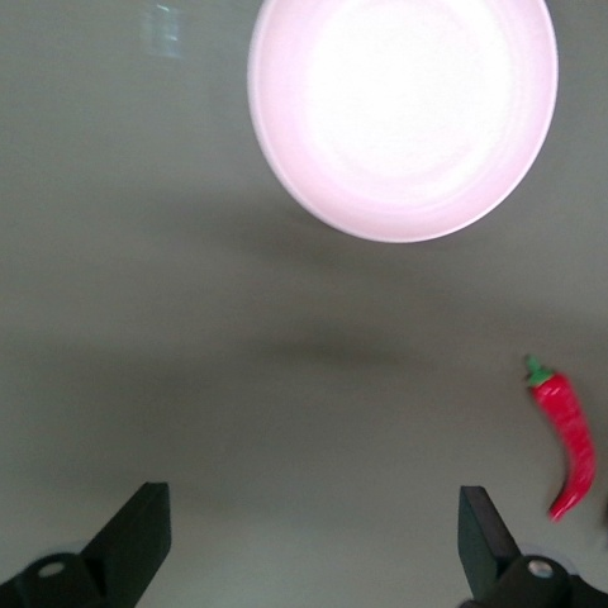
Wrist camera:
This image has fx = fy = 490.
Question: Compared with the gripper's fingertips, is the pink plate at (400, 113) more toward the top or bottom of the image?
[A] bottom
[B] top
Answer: B

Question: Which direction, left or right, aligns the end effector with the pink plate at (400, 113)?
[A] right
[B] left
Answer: A

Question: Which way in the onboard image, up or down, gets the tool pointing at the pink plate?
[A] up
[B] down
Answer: A

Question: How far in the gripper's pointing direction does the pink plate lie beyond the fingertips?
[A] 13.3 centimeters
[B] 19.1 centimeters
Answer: B

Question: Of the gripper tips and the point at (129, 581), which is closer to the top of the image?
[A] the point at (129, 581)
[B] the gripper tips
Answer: B

